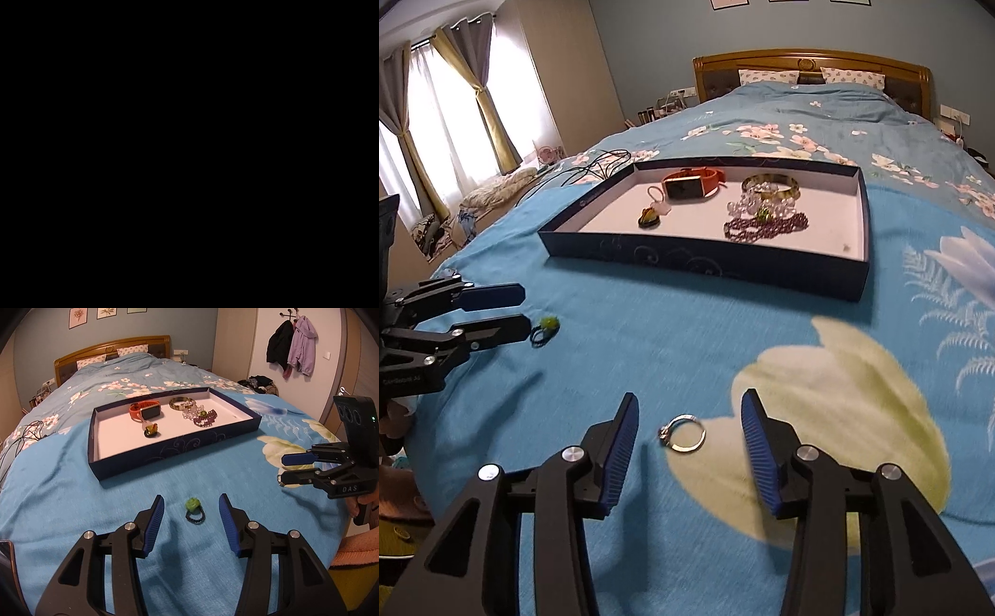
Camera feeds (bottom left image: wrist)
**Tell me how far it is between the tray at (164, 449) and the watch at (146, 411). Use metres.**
~0.115 m

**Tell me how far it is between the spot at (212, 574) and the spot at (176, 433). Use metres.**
~0.205 m

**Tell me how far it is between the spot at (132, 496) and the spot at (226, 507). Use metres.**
~0.102 m

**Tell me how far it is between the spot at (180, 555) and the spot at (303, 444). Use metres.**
~0.317 m

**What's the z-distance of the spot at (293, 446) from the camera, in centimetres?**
~24.0 cm

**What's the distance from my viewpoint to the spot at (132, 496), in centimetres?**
~14.8 cm

